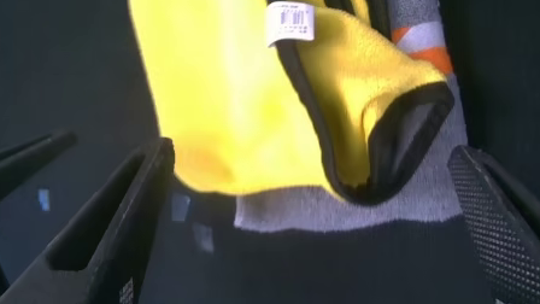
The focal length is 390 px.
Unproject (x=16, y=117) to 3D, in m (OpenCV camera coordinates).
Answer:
(-0.294, -0.039, 0.459)

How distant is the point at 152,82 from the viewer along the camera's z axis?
0.255 metres

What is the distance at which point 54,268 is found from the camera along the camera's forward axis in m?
0.079

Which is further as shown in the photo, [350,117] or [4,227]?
[4,227]

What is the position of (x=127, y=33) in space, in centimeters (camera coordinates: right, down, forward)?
(-13.0, -10.8, 36.6)

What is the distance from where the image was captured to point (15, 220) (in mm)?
493

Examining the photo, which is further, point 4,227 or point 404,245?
point 4,227

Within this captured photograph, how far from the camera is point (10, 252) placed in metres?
0.511

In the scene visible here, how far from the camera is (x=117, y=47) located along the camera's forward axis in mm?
374

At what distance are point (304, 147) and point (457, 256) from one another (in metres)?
0.152

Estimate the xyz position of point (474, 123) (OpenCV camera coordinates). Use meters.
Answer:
(0.133, -0.018, 0.251)

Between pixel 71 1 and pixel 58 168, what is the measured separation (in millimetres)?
177

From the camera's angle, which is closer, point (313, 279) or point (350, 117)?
point (350, 117)

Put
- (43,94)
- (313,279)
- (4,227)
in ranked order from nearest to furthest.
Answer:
(313,279), (43,94), (4,227)

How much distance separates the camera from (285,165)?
21.7 centimetres

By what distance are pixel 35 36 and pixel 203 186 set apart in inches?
11.93

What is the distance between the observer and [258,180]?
23.2cm

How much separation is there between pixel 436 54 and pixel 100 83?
0.312m

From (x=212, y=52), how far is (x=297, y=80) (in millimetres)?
68

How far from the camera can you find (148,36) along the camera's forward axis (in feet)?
0.812

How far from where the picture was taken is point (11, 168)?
236 mm

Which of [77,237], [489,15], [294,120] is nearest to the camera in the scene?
[77,237]

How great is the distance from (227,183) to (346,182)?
0.267ft
